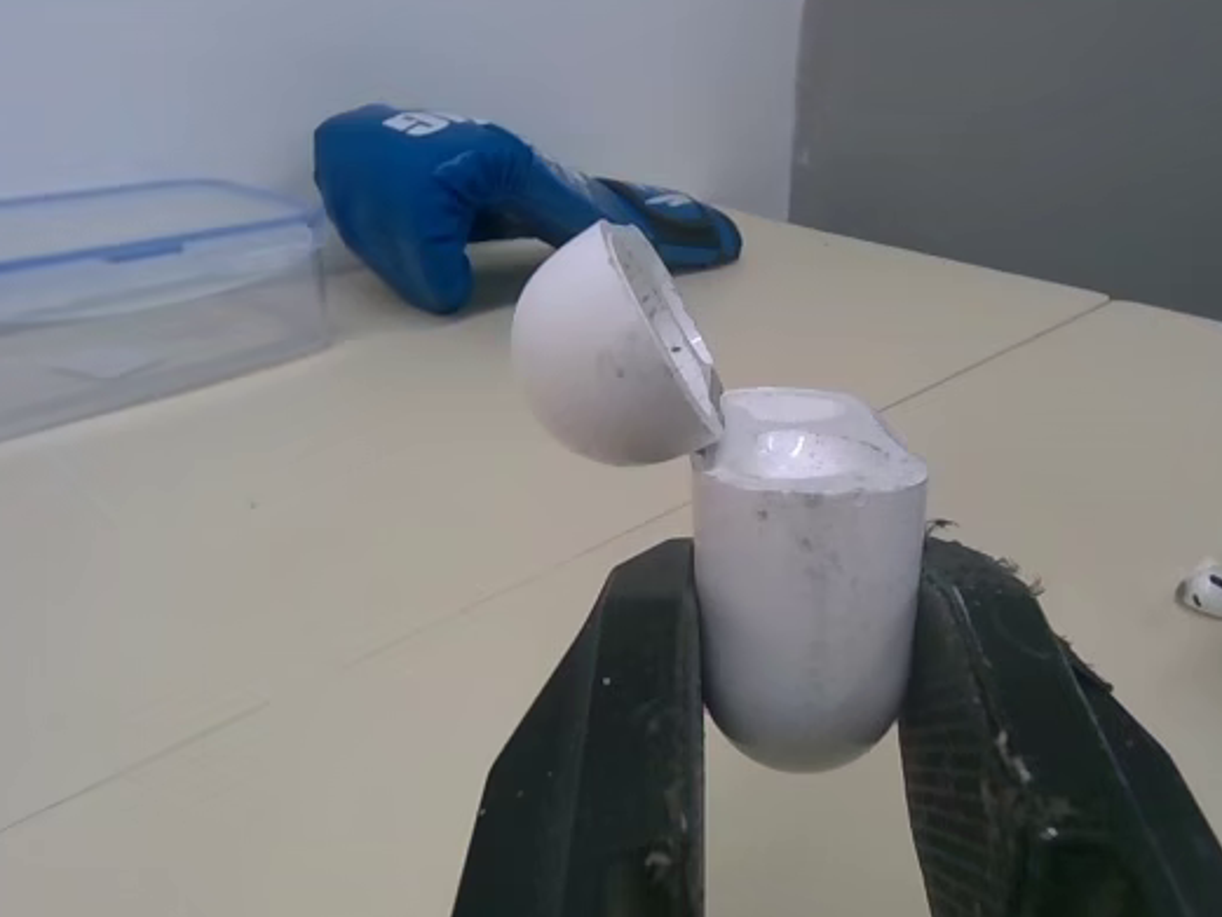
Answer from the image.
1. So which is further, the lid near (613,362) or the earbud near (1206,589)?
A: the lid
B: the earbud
B
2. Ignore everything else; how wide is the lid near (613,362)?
1.5 cm
